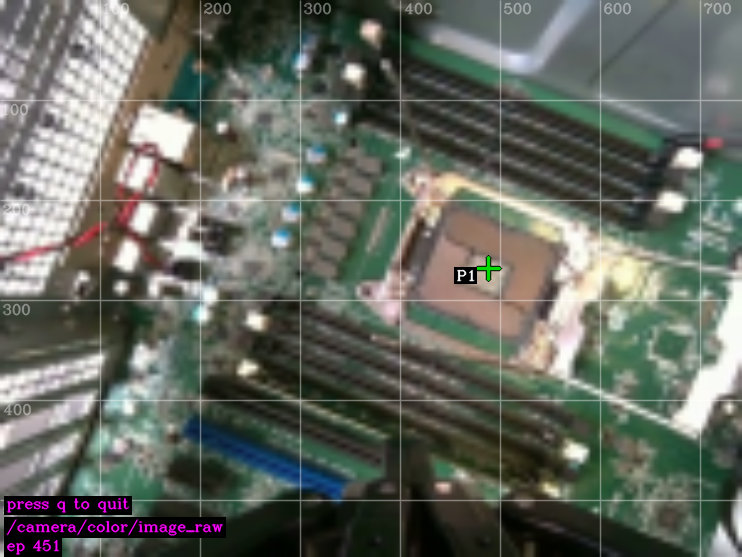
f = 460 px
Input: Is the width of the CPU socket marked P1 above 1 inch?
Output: yes
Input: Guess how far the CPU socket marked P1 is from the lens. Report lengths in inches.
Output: 8.3 inches
